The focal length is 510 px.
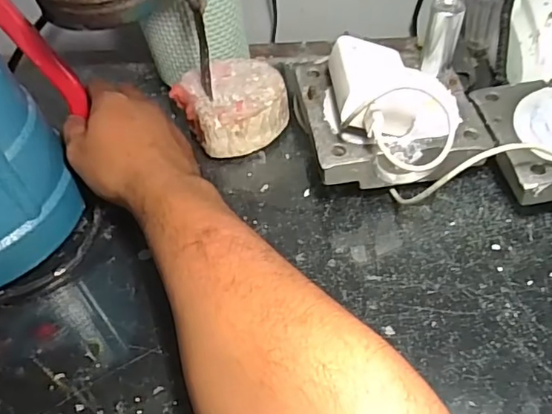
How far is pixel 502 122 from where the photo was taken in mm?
371

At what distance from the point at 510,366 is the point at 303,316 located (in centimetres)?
13.8

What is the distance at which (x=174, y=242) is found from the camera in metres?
0.30

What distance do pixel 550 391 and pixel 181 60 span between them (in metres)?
0.40

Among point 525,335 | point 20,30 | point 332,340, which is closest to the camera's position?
point 332,340

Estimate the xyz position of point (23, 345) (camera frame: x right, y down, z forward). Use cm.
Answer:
(-15.8, 9.0, 33.7)

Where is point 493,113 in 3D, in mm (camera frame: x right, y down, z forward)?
(164, -68, 380)

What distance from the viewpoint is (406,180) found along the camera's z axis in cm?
37.5

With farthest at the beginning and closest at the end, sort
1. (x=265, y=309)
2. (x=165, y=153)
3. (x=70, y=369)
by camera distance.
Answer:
1. (x=165, y=153)
2. (x=70, y=369)
3. (x=265, y=309)

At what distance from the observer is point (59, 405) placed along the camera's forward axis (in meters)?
0.30

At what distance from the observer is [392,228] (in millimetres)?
368

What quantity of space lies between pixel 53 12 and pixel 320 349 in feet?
0.91

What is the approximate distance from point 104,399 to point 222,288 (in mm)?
108

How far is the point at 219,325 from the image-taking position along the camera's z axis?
0.798 ft

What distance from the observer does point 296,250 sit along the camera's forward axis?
0.36 metres

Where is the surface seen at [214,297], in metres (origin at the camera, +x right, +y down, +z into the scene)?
(-0.029, 0.046, 0.257)

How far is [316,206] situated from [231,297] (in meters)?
0.16

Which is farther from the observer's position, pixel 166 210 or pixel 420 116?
pixel 420 116

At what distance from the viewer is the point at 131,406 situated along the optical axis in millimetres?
291

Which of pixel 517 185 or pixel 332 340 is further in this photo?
pixel 517 185

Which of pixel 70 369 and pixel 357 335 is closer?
pixel 357 335

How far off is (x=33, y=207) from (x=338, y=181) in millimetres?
205

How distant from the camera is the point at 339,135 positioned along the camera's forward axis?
0.37 metres
